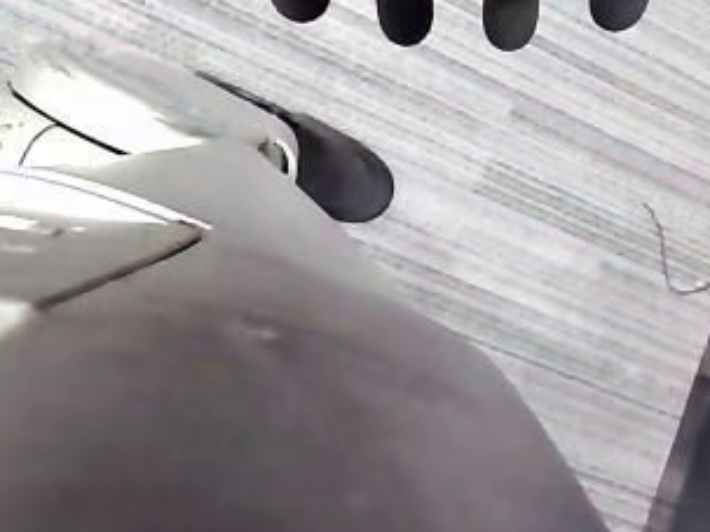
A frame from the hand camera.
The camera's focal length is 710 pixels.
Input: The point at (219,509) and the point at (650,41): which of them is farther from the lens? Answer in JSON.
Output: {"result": "point at (650,41)"}
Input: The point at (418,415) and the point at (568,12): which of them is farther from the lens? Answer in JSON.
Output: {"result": "point at (568,12)"}
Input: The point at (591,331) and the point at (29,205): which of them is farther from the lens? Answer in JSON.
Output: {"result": "point at (591,331)"}
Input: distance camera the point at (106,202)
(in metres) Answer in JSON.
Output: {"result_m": 0.177}
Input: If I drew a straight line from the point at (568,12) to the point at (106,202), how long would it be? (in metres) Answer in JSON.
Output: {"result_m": 0.568}
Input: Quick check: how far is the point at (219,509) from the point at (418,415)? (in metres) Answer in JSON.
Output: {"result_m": 0.035}
